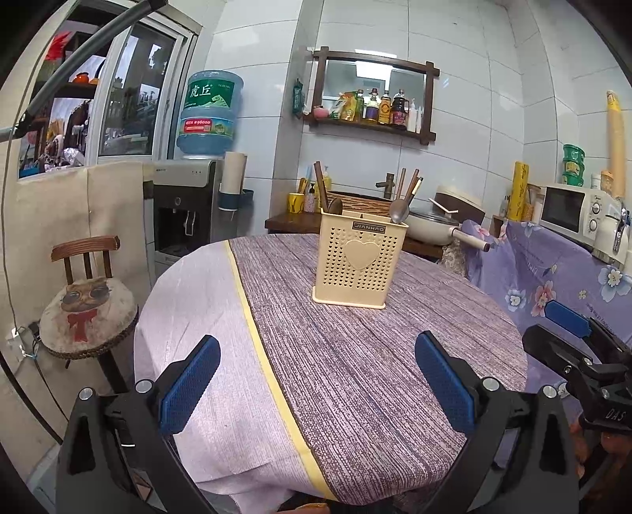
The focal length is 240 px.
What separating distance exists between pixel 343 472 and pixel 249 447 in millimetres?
80

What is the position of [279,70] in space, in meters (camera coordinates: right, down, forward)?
(-0.170, -0.899, 0.839)

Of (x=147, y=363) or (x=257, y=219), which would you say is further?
(x=257, y=219)

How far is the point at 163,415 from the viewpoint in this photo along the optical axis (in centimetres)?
5.4

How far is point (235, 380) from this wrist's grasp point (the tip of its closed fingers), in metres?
0.156

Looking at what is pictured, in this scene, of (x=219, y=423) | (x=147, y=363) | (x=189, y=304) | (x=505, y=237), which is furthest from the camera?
(x=505, y=237)

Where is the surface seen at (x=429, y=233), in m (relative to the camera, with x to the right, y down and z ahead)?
(0.466, -0.131, 0.925)

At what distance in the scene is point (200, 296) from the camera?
371mm

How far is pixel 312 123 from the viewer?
127.0cm

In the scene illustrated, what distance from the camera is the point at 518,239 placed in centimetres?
93.8

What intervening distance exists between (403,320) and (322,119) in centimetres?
120.5

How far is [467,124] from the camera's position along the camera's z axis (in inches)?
42.57

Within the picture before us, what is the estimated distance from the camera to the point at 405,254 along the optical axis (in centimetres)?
77.8

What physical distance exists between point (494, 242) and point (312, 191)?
3.169 ft

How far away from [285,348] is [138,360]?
0.639 ft

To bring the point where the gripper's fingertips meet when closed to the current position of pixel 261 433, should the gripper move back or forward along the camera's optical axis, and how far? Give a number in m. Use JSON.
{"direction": "forward", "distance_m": 0.042}

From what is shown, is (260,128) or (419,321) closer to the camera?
(419,321)

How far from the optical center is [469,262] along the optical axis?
870 millimetres

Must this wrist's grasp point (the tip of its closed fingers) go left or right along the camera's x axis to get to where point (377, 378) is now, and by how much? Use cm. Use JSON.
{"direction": "right", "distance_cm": 7.1}

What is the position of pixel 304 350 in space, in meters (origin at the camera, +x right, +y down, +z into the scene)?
(-0.016, 0.107, 0.293)

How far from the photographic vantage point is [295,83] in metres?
0.958

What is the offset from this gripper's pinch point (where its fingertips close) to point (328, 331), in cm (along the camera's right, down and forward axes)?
(1.7, 6.0, 20.7)

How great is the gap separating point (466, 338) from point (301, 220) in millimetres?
897

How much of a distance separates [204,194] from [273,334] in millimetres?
714

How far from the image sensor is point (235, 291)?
0.405 metres

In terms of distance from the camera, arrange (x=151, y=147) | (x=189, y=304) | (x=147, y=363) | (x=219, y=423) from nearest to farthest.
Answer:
1. (x=219, y=423)
2. (x=147, y=363)
3. (x=189, y=304)
4. (x=151, y=147)
